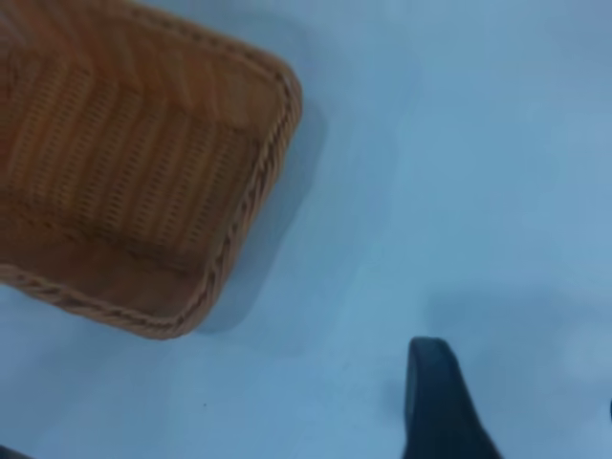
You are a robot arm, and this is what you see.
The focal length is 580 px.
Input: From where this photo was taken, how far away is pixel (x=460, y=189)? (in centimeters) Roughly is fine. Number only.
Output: 44
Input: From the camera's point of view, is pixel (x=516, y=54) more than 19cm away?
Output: yes
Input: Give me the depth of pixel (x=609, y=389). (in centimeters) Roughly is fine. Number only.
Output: 41
